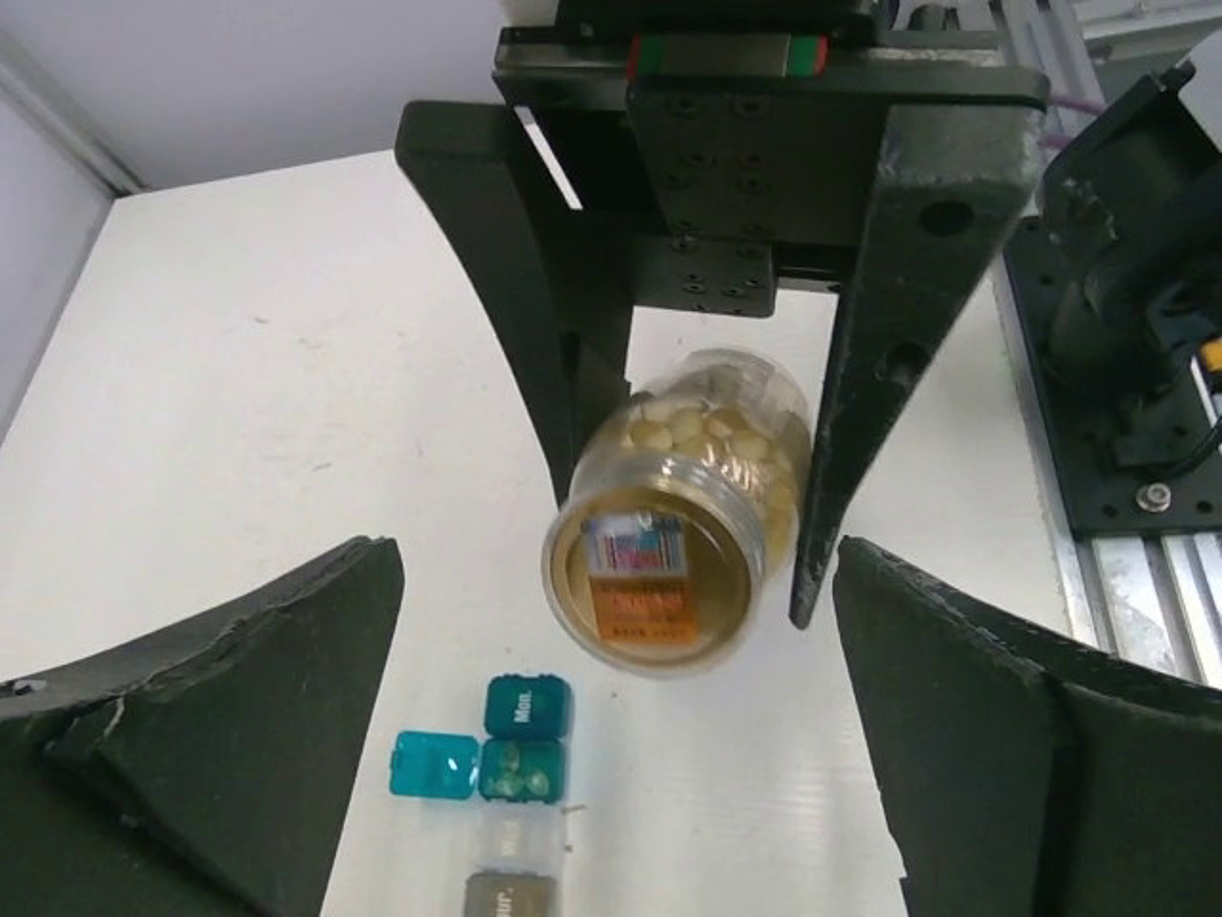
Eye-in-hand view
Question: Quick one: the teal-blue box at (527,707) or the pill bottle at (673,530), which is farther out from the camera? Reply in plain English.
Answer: Comparing the pill bottle at (673,530) with the teal-blue box at (527,707), the object at greater depth is the teal-blue box.

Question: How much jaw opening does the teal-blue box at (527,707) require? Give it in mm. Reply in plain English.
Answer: The true width of the teal-blue box at (527,707) is 29 millimeters.

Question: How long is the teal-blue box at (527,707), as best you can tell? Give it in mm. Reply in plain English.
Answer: From one end to the other, the teal-blue box at (527,707) is roughly 42 millimeters.

